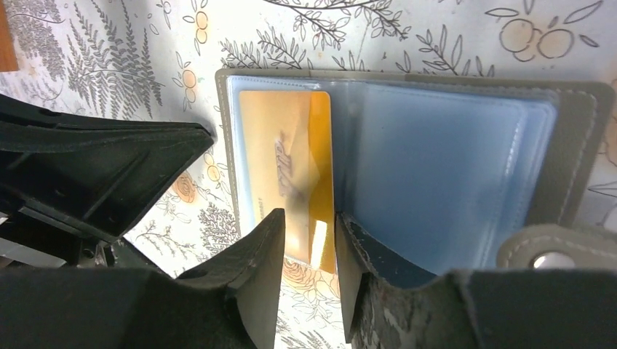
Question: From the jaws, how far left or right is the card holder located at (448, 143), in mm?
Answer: 50 mm to the right.

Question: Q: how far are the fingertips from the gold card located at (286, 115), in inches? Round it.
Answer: 2 in.

